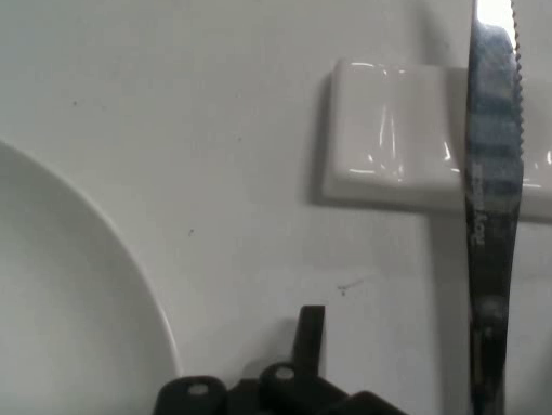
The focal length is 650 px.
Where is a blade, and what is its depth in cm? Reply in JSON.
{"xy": [494, 169], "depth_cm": 19.6}
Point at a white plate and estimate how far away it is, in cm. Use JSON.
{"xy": [88, 359], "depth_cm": 18.4}
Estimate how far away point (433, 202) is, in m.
0.205
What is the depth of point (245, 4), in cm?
21.8
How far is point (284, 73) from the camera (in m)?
0.215
